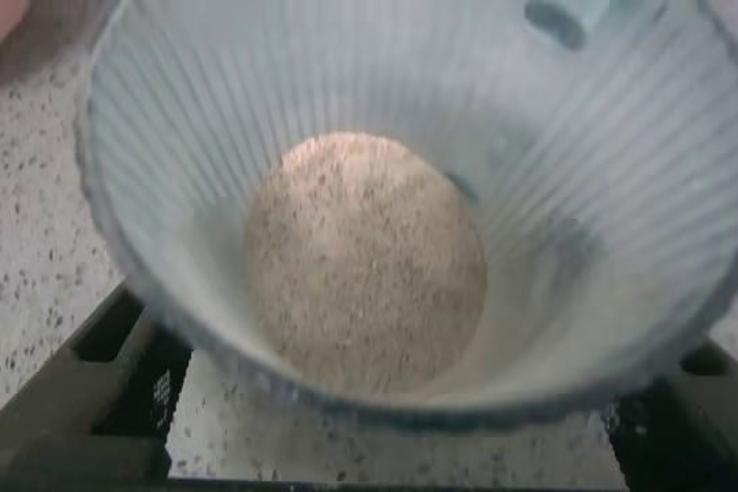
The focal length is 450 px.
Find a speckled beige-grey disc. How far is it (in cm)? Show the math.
Location: (366, 267)
Opposite edges: (248, 264), (484, 264)
Size in the image = 484 − 248 = 236 px
True size ≈ 8.3 cm
Distance from the camera = focal length × true size / size in the image = 450 × 8.3 / 236 = 15.8 cm
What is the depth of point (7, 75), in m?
0.19
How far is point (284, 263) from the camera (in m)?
0.16
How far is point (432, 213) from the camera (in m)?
0.16
